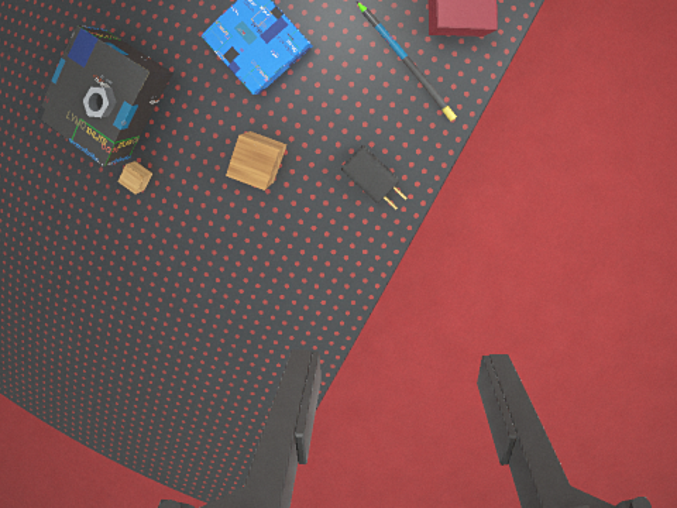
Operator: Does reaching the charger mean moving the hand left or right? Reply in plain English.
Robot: The answer is left.
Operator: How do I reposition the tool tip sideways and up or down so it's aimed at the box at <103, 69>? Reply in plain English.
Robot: Shift it 9.8 in left and 4.5 in up.
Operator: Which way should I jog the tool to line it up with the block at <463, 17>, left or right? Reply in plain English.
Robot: I'm going with right.
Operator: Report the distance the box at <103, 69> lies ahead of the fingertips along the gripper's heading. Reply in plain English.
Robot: About 9.7 in, forward only.
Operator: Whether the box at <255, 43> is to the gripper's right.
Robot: No
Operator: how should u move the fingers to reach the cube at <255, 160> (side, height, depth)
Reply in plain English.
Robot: 4.4 in left, 0.7 in up and 10.3 in forward, relative to the hand.
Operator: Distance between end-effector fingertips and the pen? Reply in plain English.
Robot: approx 12.4 in
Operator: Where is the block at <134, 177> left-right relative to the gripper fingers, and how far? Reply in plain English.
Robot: Close to 9.6 in left.
